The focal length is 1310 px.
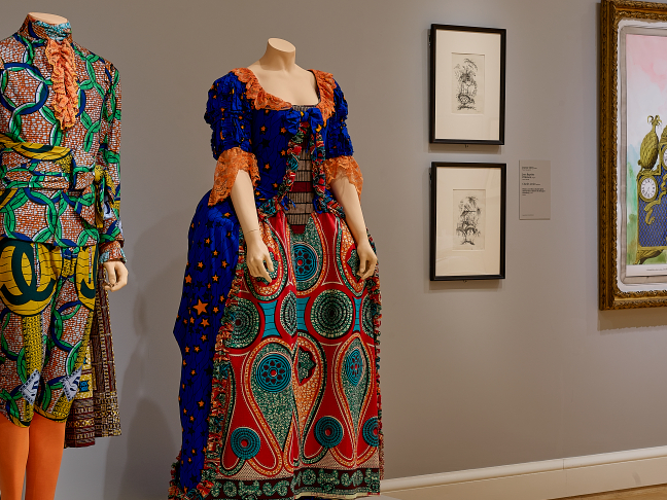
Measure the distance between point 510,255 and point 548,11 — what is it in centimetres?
107

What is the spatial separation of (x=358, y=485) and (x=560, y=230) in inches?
81.6

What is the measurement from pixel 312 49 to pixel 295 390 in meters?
1.62

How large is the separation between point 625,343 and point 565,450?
0.58 m

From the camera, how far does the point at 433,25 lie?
214 inches

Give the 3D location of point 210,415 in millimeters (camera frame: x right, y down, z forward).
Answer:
(-380, 512, 4027)

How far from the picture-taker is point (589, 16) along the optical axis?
5903mm

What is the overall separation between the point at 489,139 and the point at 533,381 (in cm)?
106

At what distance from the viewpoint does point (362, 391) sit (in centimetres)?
417

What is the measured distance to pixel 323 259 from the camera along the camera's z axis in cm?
413

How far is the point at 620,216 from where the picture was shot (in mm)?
5992

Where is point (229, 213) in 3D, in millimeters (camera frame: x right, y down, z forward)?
(-327, -115, 4085)

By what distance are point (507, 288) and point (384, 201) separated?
0.74 metres

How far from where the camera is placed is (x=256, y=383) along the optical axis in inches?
158

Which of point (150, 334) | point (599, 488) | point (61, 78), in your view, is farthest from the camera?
point (599, 488)

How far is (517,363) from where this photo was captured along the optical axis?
5.69 metres

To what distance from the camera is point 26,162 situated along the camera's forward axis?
363 centimetres

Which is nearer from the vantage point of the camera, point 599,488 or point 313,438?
point 313,438

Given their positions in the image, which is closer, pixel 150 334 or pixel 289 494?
pixel 289 494

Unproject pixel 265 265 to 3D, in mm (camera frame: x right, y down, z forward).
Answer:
(-207, 48, 3955)

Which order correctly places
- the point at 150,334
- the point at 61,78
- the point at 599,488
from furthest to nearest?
the point at 599,488
the point at 150,334
the point at 61,78

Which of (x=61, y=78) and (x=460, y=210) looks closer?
(x=61, y=78)

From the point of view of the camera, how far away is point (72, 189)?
3.71 metres
